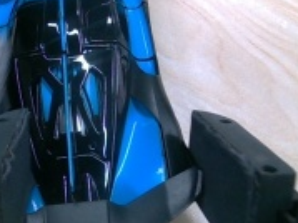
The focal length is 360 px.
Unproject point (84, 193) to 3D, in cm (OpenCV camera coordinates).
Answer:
(-1.9, 2.3, 10.1)

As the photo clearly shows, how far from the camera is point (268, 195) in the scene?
7.1 centimetres

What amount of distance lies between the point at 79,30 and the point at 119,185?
5.5cm

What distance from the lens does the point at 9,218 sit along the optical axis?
6.8 cm

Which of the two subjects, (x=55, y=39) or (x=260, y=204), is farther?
(x=55, y=39)

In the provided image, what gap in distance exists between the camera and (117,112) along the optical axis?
11.3 cm

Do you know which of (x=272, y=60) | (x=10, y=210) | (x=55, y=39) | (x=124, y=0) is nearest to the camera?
(x=10, y=210)

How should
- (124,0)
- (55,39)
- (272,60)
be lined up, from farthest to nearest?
(272,60)
(124,0)
(55,39)

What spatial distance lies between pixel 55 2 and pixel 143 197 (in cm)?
7.7

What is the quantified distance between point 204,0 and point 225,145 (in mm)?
113

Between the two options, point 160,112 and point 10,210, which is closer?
point 10,210

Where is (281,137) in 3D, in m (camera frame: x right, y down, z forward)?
(0.047, 0.010, 0.144)

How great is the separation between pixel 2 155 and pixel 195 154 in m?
0.049

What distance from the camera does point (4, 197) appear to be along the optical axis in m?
0.065

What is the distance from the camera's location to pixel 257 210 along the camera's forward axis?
0.072 meters

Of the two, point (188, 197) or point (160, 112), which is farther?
point (160, 112)

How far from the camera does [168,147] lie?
9.2cm

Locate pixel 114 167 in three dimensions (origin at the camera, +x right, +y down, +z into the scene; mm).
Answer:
(-10, 16, 105)

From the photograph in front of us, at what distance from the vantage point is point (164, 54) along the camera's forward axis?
0.530 ft

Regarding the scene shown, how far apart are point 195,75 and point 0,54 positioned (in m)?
0.079

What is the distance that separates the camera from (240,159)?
3.01 inches

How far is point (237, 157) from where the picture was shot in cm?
7.7

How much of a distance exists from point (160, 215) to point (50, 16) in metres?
0.078
